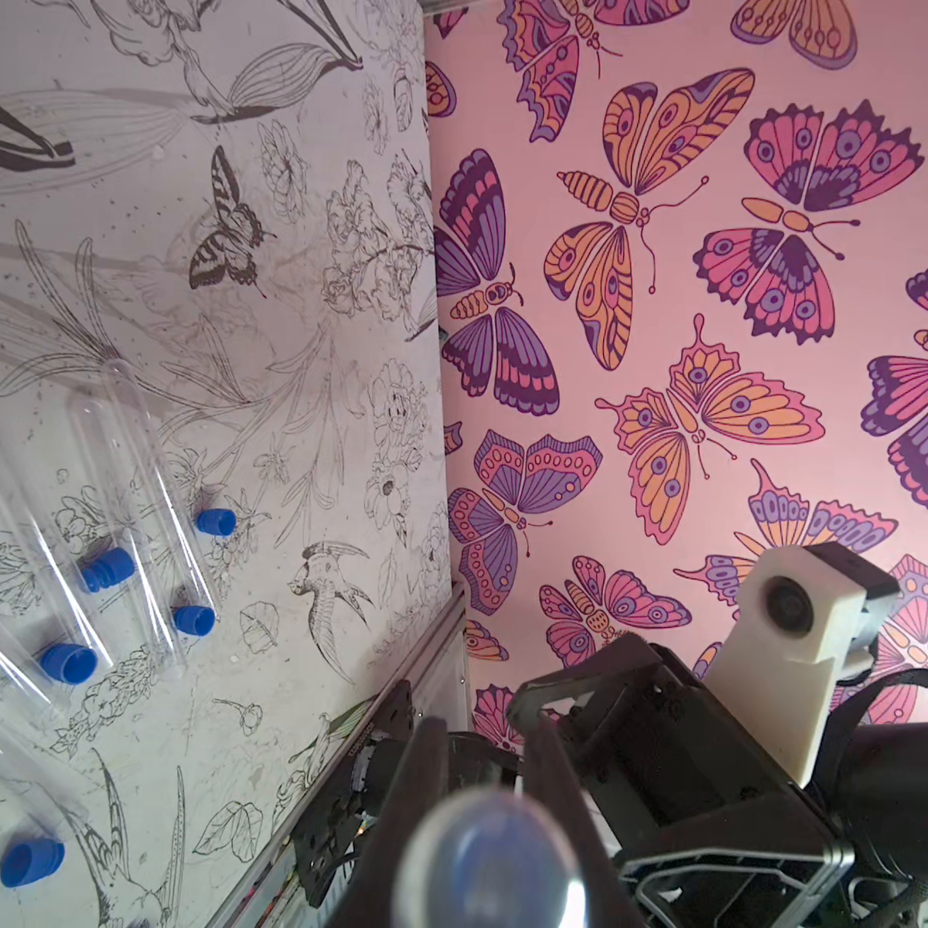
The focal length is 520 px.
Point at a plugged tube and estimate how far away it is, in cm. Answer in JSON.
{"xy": [97, 427], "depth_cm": 25.7}
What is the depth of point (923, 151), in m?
0.53
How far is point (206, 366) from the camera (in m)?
0.33
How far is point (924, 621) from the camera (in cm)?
61.4
